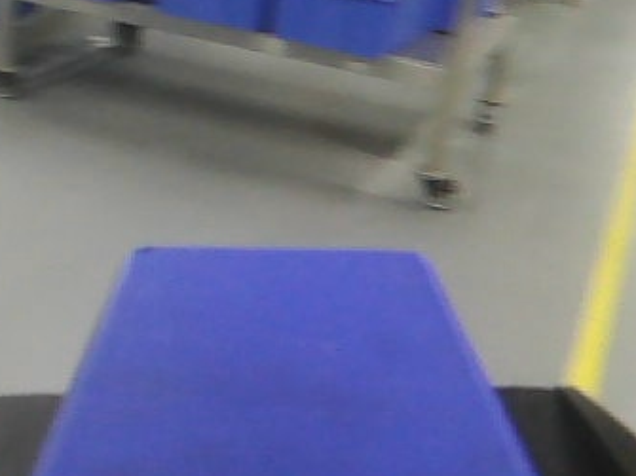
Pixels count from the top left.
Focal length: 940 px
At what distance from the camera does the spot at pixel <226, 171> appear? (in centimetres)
251.6cm
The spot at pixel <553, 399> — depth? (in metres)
0.114m
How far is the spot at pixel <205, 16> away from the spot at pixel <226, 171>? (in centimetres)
41.6cm
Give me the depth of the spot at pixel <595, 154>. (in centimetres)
283.9cm
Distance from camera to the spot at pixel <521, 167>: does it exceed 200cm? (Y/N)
Y
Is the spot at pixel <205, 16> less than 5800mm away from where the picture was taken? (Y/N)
Y
